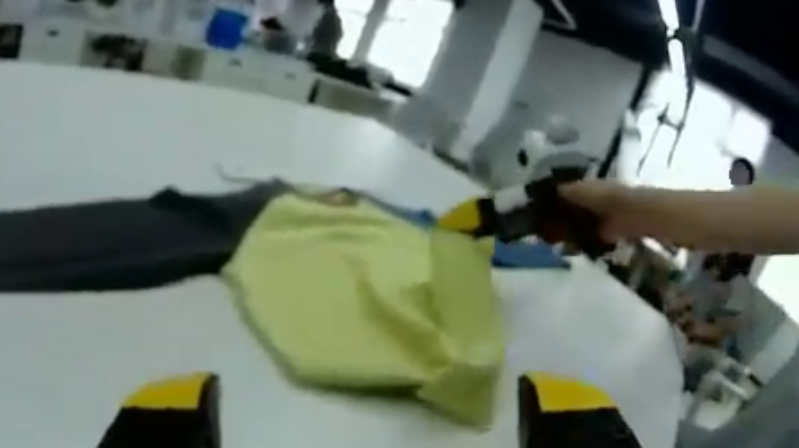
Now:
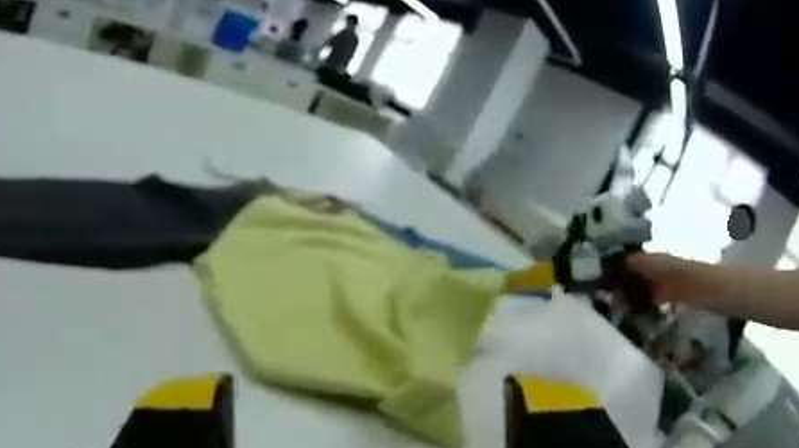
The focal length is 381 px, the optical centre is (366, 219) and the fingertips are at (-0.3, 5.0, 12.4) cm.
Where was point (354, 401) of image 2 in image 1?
[392, 390]
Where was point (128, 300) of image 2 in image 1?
[157, 318]
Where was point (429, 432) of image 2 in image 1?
[471, 414]
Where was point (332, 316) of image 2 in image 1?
[361, 309]
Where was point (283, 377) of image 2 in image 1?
[318, 375]
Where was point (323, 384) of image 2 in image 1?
[359, 378]
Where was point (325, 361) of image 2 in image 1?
[359, 354]
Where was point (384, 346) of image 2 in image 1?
[416, 333]
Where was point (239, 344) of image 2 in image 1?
[274, 349]
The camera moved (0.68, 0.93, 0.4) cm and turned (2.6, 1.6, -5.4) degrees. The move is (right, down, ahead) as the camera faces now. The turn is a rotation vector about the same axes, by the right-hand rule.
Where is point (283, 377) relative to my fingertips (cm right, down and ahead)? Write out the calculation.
In image 1: (318, 375)
Lens distortion: too large to triangulate
Estimated depth ≈ 21.8 cm
Right of the camera ≈ -5.1 cm
Down from the camera ≈ 9.8 cm
Offset = (right, down, depth) - fingertips = (-5.1, 9.8, 21.8) - (-0.3, 5.0, 12.4) = (-4.8, 4.8, 9.4) cm
If I closed now, would that point be between the fingertips? no
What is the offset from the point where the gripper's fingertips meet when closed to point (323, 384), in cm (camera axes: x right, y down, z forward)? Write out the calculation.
In image 1: (359, 378)
Lens distortion: too large to triangulate
Estimated depth ≈ 22.4 cm
Right of the camera ≈ -2.7 cm
Down from the camera ≈ 10.4 cm
Offset = (right, down, depth) - fingertips = (-2.7, 10.4, 22.4) - (-0.3, 5.0, 12.4) = (-2.4, 5.4, 10.0) cm
If I closed now, would that point be between the fingertips? no
